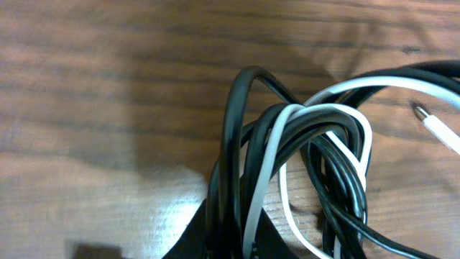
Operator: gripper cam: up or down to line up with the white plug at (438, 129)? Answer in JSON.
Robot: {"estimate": "up"}
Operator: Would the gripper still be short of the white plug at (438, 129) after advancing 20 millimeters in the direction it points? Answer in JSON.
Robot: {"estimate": true}
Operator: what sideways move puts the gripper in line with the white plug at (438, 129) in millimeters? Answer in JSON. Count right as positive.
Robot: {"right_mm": 117}
